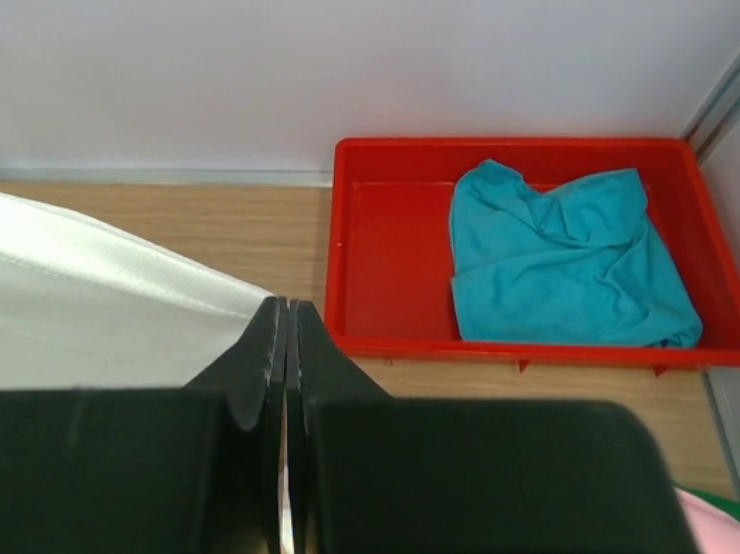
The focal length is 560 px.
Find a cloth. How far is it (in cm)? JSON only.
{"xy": [568, 263], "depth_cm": 66.3}
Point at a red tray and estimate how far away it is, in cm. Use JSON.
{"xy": [388, 308], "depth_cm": 68.1}
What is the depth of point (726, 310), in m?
0.576
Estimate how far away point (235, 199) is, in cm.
79.6
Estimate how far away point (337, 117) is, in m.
0.724
